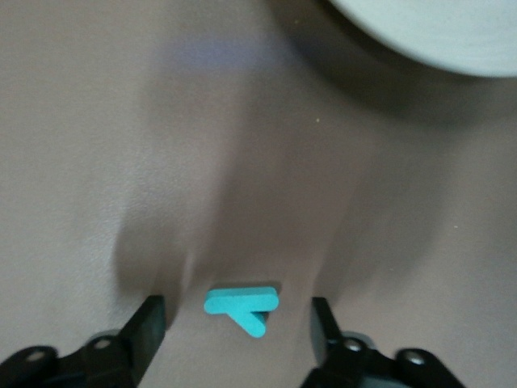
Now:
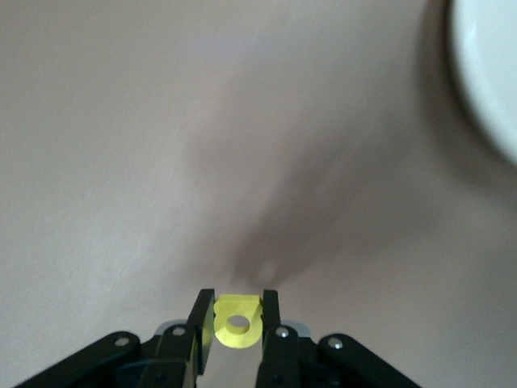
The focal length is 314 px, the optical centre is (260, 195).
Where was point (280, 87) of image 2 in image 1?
[57, 57]
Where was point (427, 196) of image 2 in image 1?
[308, 152]
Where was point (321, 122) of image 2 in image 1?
[130, 91]
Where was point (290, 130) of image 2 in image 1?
[92, 114]
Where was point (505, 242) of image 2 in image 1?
[427, 186]
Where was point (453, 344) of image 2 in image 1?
[390, 324]
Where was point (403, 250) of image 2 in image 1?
[295, 230]
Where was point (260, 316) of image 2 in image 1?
moved
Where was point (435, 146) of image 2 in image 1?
[299, 83]
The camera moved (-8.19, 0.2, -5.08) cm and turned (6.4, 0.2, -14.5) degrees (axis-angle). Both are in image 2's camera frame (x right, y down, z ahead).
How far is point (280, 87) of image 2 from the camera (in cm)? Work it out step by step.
Same point in image 1: (57, 57)
Lens distortion: small
Corrected for the turn = (57, 57) rotated by (-6.4, -0.2, 14.5) degrees = (100, 53)
Shift in x = 100 - 280 = -180 px
Pixels from centre = 100 - 260 = -160 px
Depth = (focal length · move right - pixels from centre · move ahead) / shift = (314 · (-8.19) - (-160) · (-5.08)) / (-180) = (-2571.66 - 812.8) / (-180) = -3384.46 / (-180) = 18.8 cm
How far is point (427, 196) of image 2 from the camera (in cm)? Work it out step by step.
Same point in image 1: (308, 152)
Lens distortion: small
Corrected for the turn = (308, 152) rotated by (-6.4, -0.2, 14.5) degrees = (311, 200)
Shift in x = 311 - 427 = -116 px
Pixels from centre = 311 - 260 = 51 px
Depth = (focal length · move right - pixels from centre · move ahead) / shift = (314 · (-8.19) - 51 · (-5.08)) / (-116) = (-2571.66 - (-259.08)) / (-116) = -2312.58 / (-116) = 19.9 cm
